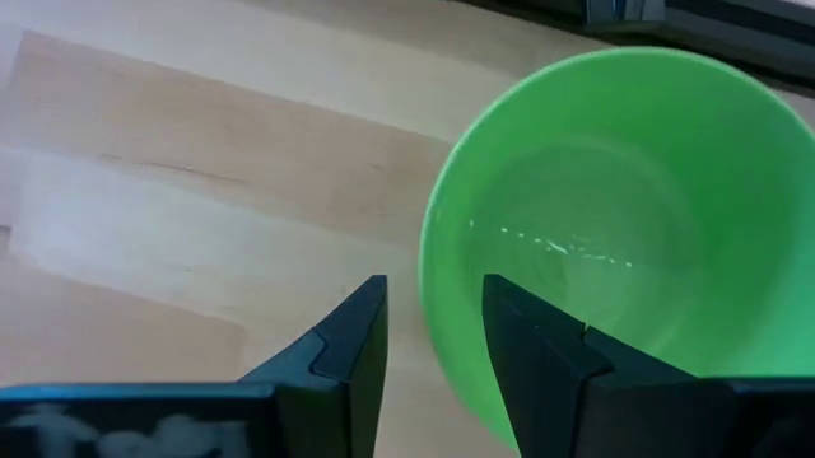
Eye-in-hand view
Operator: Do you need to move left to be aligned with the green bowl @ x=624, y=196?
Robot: nope
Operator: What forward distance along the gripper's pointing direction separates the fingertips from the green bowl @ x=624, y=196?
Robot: approximately 5.3 cm
